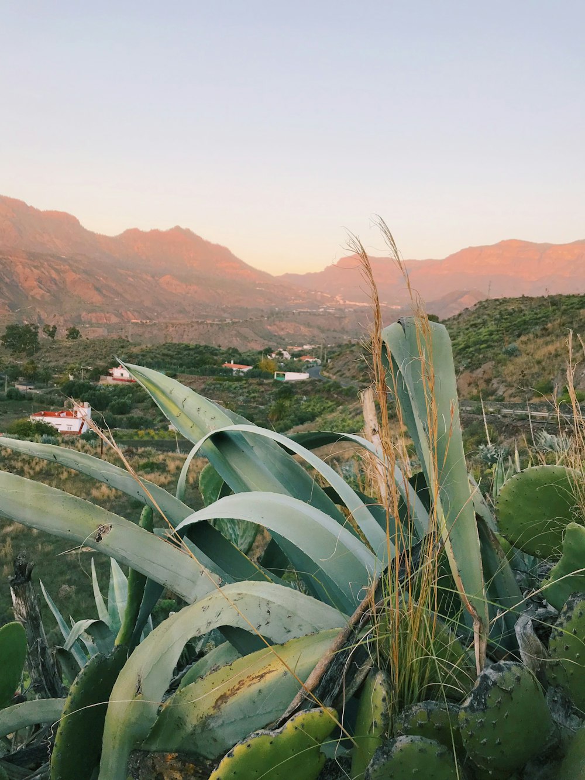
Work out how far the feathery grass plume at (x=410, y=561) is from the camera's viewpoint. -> That's 1.88 m.
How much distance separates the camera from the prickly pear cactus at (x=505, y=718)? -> I'd say 1.65 m.
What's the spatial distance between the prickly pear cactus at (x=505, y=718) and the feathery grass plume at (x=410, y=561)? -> The distance is about 0.40 m.
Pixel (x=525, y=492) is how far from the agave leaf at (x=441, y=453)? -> 0.67 m or so.
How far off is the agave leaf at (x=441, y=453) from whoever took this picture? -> Its depth is about 2.23 m.
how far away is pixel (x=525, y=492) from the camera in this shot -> About 2.74 m from the camera.
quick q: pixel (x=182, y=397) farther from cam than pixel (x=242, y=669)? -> yes
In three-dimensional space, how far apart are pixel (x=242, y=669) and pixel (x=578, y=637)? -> My estimate is 0.81 m.
